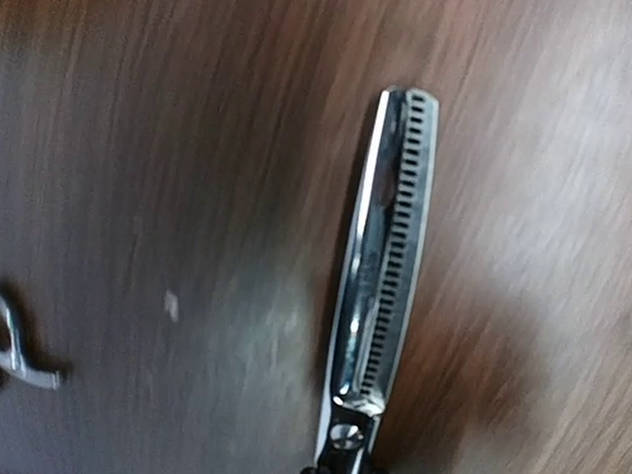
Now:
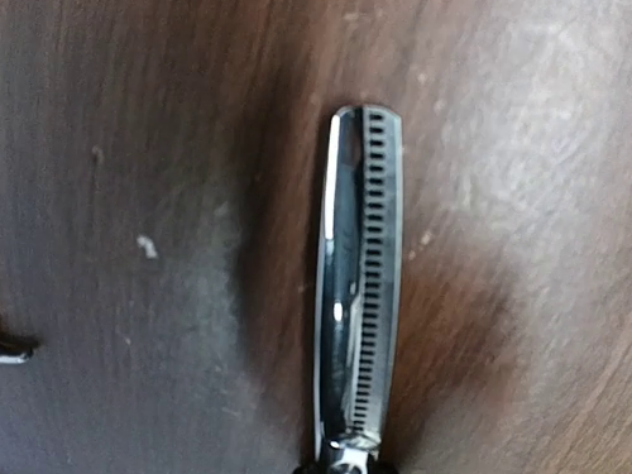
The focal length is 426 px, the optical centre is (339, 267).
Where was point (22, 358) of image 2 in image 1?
[56, 382]
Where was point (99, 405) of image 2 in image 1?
[118, 427]
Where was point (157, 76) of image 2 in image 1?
[188, 176]
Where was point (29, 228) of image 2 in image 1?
[76, 277]
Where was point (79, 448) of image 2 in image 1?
[94, 463]
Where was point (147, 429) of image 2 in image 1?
[157, 451]
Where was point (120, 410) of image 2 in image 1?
[136, 433]
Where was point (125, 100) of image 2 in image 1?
[163, 191]
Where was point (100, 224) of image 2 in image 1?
[136, 283]
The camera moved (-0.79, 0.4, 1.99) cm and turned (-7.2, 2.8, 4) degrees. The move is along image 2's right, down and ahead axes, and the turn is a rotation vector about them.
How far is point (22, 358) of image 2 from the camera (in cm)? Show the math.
Same point in image 1: (56, 382)
Lens distortion: too large to triangulate
Depth by eye ≈ 8.6 cm
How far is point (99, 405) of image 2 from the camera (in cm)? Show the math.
Same point in image 1: (118, 427)
Lens distortion: too large to triangulate
Depth by eye ≈ 9.3 cm
